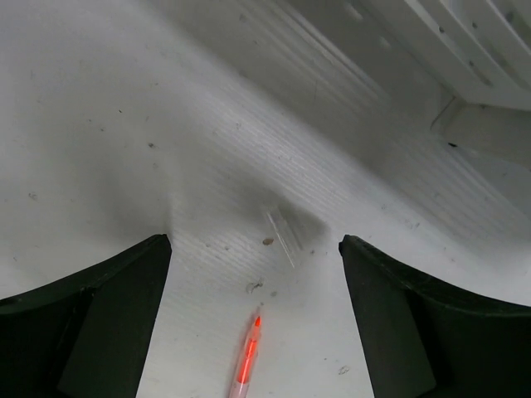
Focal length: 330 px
Lateral shift needed to align the end effector with the orange-red pen? No need to be exact. 6 millimeters left
Please report the distance between the lens and the orange-red pen. No need to be exact. 187 millimeters
